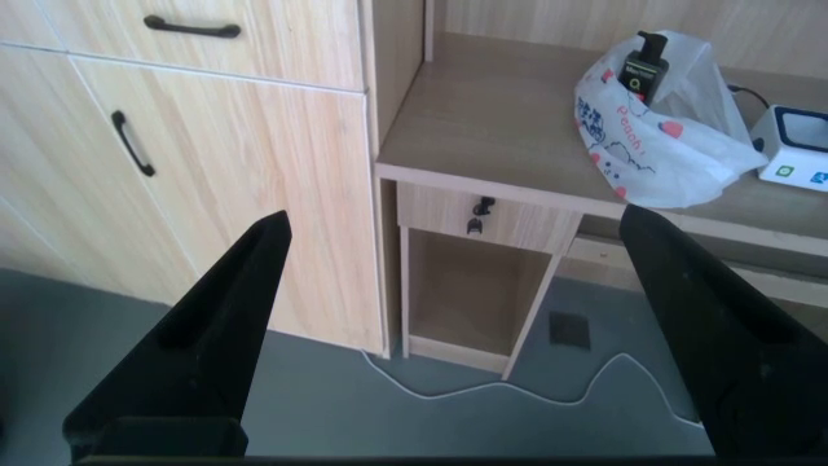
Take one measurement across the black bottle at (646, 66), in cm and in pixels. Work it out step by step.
True size: about 5.7 cm
Endpoints: (628, 58), (664, 74)
Size in the image = sqrt((664 - 628)^2 + (74 - 58)^2) = 39 px
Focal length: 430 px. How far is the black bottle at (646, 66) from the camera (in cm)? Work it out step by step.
Depth = focal length * true size / size in the image = 430 * 5.7 / 39 = 62.8 cm
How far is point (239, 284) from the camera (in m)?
0.10
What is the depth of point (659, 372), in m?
1.10
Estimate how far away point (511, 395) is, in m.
1.06
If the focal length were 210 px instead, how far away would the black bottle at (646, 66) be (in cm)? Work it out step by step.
Depth = focal length * true size / size in the image = 210 * 5.7 / 39 = 30.7 cm
